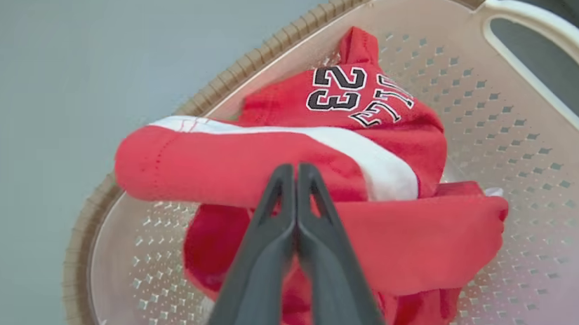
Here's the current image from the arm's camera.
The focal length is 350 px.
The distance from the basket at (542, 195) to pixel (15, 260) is 17 inches.
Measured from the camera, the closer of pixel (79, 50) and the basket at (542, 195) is the basket at (542, 195).
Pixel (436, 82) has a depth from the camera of 10 inches.
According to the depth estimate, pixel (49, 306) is 11 inches from the camera.
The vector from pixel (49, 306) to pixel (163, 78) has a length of 9 inches.
